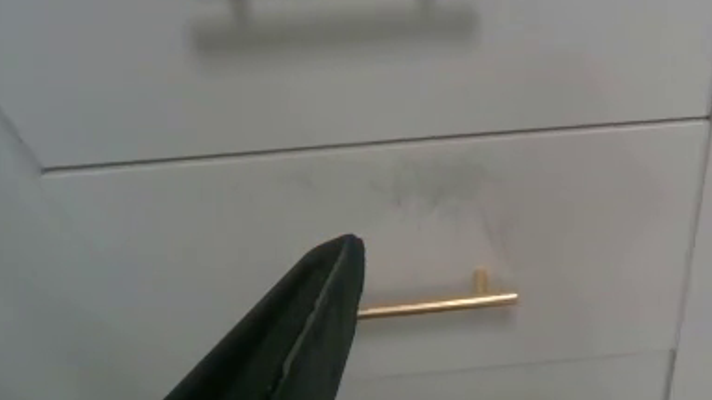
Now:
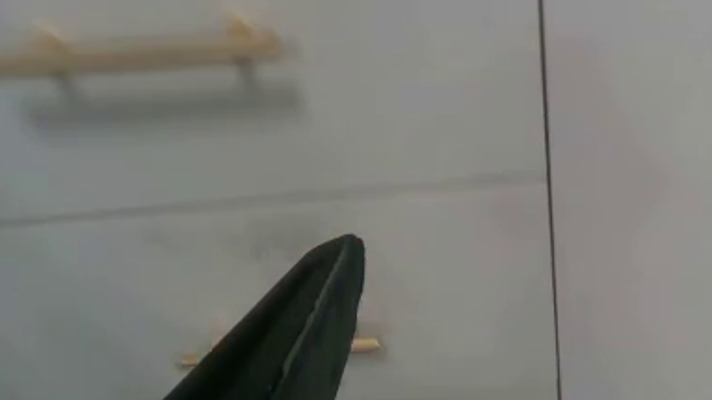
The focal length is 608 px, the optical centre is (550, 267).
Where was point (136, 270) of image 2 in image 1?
[270, 219]
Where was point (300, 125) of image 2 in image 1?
[474, 55]
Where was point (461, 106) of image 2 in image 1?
[646, 38]
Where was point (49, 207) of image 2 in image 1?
[194, 144]
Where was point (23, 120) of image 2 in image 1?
[187, 42]
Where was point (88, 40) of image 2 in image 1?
out of view
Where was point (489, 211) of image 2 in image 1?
[647, 159]
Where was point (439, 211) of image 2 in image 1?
[596, 157]
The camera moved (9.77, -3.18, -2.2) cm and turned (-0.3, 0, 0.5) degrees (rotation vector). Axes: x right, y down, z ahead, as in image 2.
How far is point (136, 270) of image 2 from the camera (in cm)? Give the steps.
Same point in image 1: (270, 219)
Lens distortion: small
Without the rotation = (270, 219) rotated by (0.3, 0, -0.5) degrees = (269, 218)
Disparity in x = 269 − 136 = 133 px
Pixels from centre = 269 − 550 = -281 px
Depth = (focal length × move right − pixels from centre × move ahead) / disparity = (608 × 9.77 − (-281) × (-2.2)) / 133 = (5940.16 − 618.2) / 133 = 5321.96 / 133 = 40.0 cm
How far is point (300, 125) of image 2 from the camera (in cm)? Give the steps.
Same point in image 1: (474, 55)
Lens distortion: small
Without the rotation = (474, 55) rotated by (0.3, 0, -0.5) degrees = (472, 52)
Disparity in x = 472 − 300 = 172 px
Pixels from centre = 472 − 550 = -78 px
Depth = (focal length × move right − pixels from centre × move ahead) / disparity = (608 × 9.77 − (-78) × (-2.2)) / 172 = (5940.16 − 171.6) / 172 = 5768.56 / 172 = 33.5 cm
